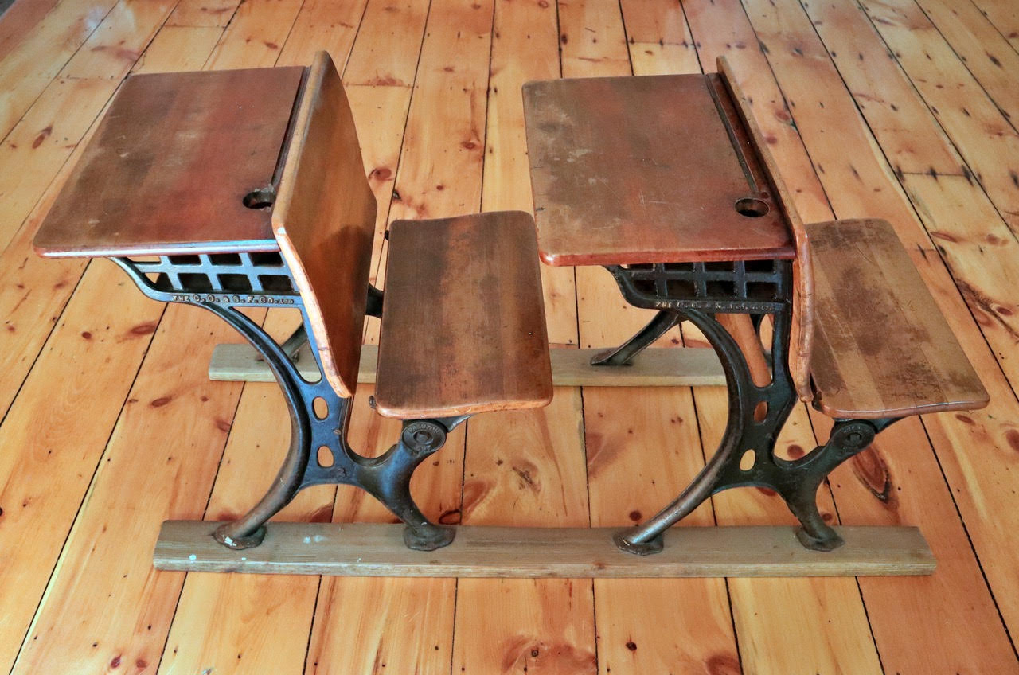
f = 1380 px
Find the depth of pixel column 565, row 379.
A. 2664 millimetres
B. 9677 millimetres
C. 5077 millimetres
A. 2664 millimetres
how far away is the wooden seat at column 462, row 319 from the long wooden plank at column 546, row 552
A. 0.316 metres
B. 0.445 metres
B. 0.445 metres
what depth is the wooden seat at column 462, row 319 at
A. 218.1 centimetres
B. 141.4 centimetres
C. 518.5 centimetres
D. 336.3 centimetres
A. 218.1 centimetres
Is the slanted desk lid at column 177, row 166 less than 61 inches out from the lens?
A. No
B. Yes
A. No
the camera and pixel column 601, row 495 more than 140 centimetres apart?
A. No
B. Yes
B. Yes
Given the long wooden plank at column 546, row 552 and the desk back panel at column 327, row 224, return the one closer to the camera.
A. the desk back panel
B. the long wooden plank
A. the desk back panel
